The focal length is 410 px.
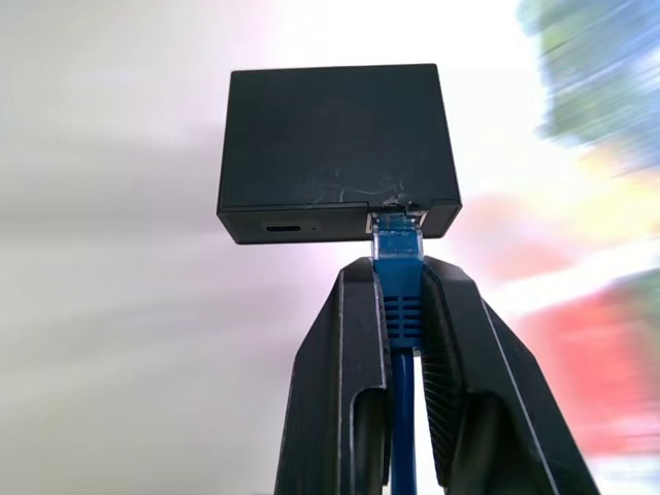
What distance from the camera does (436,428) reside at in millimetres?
70

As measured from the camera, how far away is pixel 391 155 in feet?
0.324

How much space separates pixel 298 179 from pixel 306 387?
50 mm

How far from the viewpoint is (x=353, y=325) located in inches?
2.69

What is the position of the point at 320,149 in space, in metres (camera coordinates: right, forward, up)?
(-0.001, 0.099, 0.024)

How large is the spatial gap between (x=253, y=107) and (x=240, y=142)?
0.037ft

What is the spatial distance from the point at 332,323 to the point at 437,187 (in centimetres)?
4.4

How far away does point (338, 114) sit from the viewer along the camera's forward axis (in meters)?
0.104

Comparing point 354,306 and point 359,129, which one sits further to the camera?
point 359,129

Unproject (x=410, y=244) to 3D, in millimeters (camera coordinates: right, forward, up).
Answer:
(19, 91, 0)

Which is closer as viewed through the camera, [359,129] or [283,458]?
[283,458]

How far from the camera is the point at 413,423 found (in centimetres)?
8.0

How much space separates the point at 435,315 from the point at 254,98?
0.072 m

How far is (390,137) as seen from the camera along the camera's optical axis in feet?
0.331

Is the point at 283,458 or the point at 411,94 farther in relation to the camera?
the point at 411,94

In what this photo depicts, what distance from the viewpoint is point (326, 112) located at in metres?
0.104

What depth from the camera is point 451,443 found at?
0.064m

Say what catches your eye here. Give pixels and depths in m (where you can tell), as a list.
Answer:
- small black box (339, 153): 0.099 m
- blue Ethernet cable (398, 270)
